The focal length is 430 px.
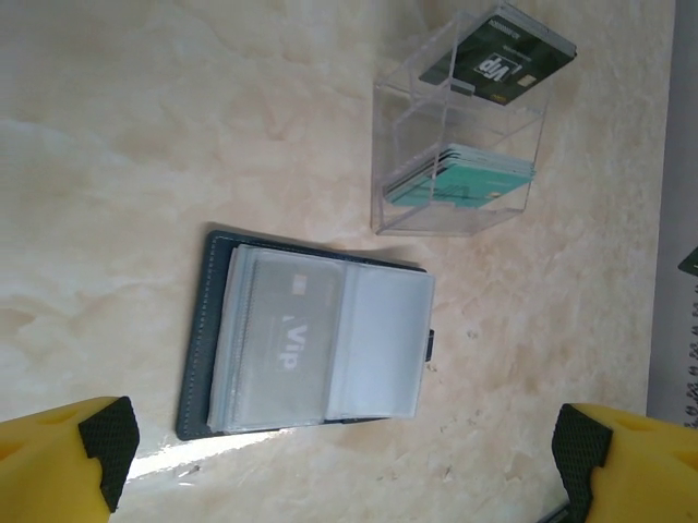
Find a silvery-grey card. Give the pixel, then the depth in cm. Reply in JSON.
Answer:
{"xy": [286, 349], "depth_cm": 23.1}

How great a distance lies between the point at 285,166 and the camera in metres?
0.235

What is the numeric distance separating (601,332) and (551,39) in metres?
0.388

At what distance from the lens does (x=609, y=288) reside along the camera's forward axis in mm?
512

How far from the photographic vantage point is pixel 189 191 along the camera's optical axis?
20.5 cm

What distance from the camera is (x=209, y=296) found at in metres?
0.209

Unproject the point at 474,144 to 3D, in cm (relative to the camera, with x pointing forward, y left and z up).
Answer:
(33.5, -10.4, 9.5)

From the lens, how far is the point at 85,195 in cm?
17.9

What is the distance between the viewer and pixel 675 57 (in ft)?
1.993

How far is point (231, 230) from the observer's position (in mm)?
220

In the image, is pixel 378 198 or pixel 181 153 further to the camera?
pixel 378 198

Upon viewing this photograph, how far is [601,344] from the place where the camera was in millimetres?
509

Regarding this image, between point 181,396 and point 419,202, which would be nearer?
point 181,396

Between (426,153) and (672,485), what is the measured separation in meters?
0.204

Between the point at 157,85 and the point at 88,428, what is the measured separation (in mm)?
164

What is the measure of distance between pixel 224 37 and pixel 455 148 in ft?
0.435

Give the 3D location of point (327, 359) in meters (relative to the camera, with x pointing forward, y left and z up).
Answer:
(0.248, 0.008, -0.054)

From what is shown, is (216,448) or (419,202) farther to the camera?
(419,202)
